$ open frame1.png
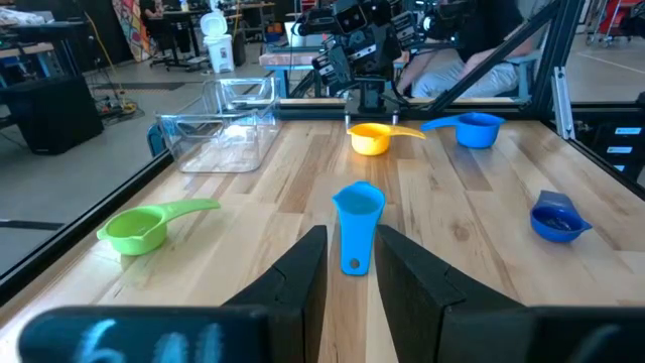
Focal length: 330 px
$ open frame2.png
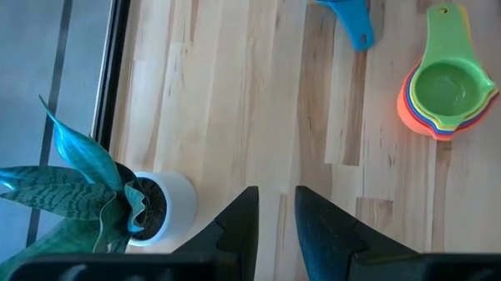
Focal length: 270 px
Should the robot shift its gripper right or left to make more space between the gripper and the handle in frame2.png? left
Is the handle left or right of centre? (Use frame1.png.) left
